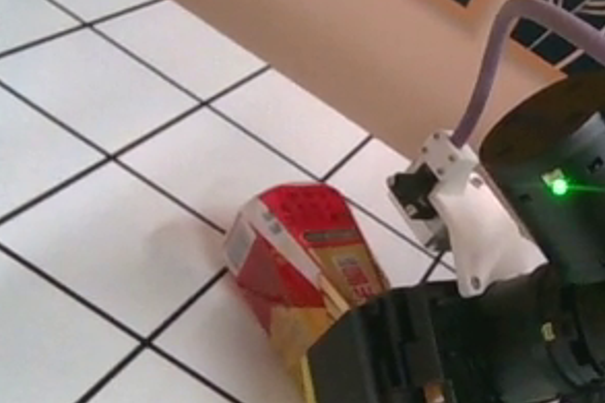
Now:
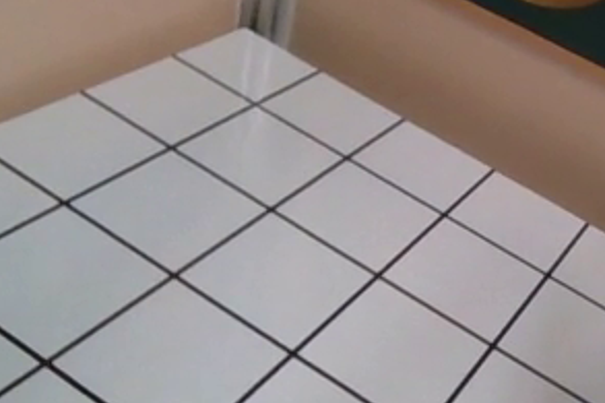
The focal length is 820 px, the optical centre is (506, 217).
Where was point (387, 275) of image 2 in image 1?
[123, 159]
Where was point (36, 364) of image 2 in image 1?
out of view
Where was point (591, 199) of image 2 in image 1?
[377, 109]
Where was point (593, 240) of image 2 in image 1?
[376, 153]
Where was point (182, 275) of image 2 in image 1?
out of view
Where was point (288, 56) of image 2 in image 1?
out of view
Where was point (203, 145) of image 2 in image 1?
out of view
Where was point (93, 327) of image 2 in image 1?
out of view
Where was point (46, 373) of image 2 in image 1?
out of view
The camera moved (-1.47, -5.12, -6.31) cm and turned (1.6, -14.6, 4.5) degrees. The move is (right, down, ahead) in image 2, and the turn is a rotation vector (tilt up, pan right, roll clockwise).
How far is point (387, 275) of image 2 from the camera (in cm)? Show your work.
In image 1: (123, 159)
Lens distortion: small
With the camera's turn undone = (123, 159) rotated by (-1.6, 14.6, -4.5) degrees = (353, 206)
Shift in y = 206 - 275 = -69 px
Pixels from centre = 206 - 217 = -11 px
Depth = (focal length * move down - pixels from centre * move ahead) / shift = (820 * (-5.12) - (-11) * (-6.31)) / (-69) = (-4198.4 - 69.41) / (-69) = -4267.81 / (-69) = 61.9 cm
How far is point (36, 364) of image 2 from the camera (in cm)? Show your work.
In image 1: out of view, so can't triangulate
Depth by eye: about 46.5 cm
